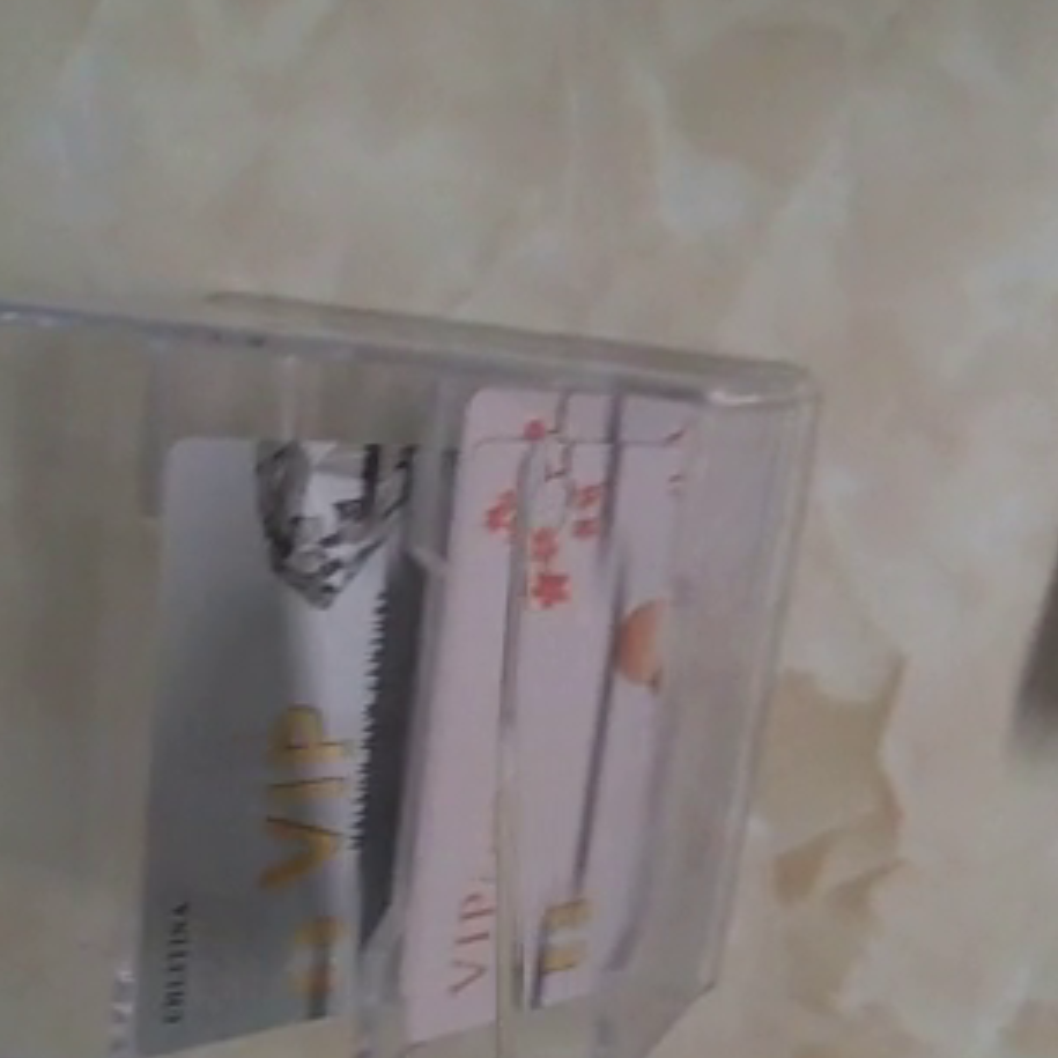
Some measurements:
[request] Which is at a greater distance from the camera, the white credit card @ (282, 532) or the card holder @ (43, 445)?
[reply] card holder
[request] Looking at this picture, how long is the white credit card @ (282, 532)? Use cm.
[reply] 8.3
